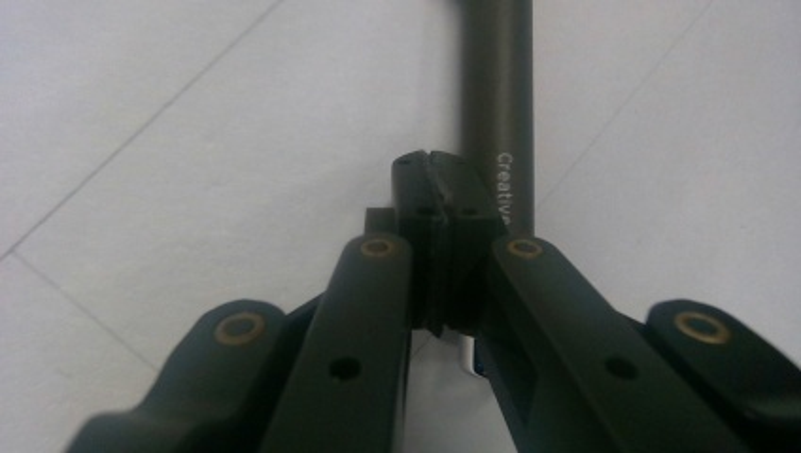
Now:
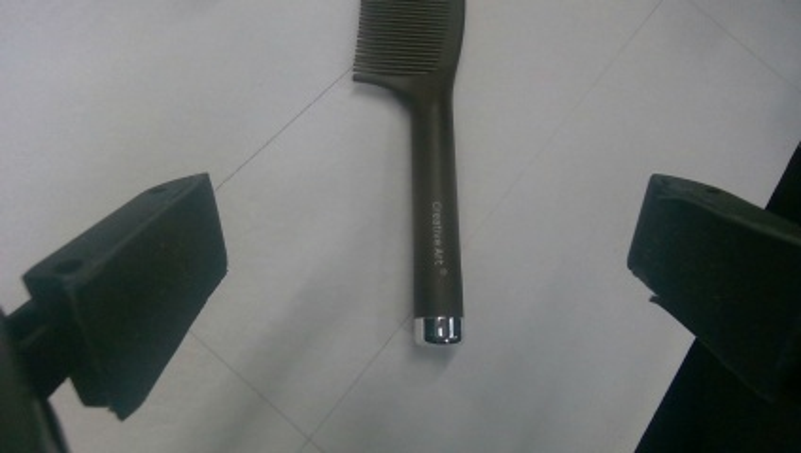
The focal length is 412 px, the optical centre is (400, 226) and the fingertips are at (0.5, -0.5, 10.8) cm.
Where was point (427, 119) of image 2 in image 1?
[491, 12]
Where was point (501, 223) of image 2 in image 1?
[585, 184]
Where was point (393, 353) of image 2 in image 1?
[426, 372]
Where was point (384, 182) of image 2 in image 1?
[417, 113]
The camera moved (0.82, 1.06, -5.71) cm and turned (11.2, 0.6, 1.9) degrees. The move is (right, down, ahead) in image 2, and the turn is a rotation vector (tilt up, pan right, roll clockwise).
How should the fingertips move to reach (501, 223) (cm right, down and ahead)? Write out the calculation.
In image 1: (585, 184)
Lens distortion: small
Corrected for the turn = (585, 184) rotated by (-11.2, -0.6, -1.9) degrees = (579, 259)
Disparity in x = 579 - 501 = 78 px
Pixels from centre = 579 - 400 = 179 px
Depth = (focal length * move right - pixels from centre * move ahead) / disparity = (412 * 0.82 - 179 * (-5.71)) / 78 = (337.84 - (-1022.09)) / 78 = 1359.93 / 78 = 17.4 cm
Right of the camera = (x - centre x) * depth / focal length = (501 - 400) * 17.4 / 412 = 4.3 cm
Down from the camera = (y - centre y) * depth / focal length = (223 - 226) * 17.4 / 412 = -0.1 cm
Offset = (right, down, depth) - fingertips = (4.3, -0.1, 17.4) - (0.5, -0.5, 10.8) = (3.8, 0.4, 6.6) cm
Would the fingertips close on that exact spot? no
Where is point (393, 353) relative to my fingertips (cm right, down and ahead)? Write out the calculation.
In image 1: (426, 372)
Lens distortion: small
Corrected for the turn = (426, 372) rotated by (-11.2, -0.6, -1.9) degrees = (431, 470)
Disparity in y = 470 - 353 = 117 px
Pixels from centre = 470 - 226 = 244 px
Depth = (focal length * move down - pixels from centre * move ahead) / disparity = (412 * 1.06 - 244 * (-5.71)) / 117 = (436.72 - (-1393.24)) / 117 = 1829.96 / 117 = 15.6 cm
Right of the camera = (x - centre x) * depth / focal length = (393 - 400) * 15.6 / 412 = -0.3 cm
Down from the camera = (y - centre y) * depth / focal length = (353 - 226) * 15.6 / 412 = 4.8 cm
Offset = (right, down, depth) - fingertips = (-0.3, 4.8, 15.6) - (0.5, -0.5, 10.8) = (-0.8, 5.3, 4.8) cm
Would the fingertips close on that exact spot? no
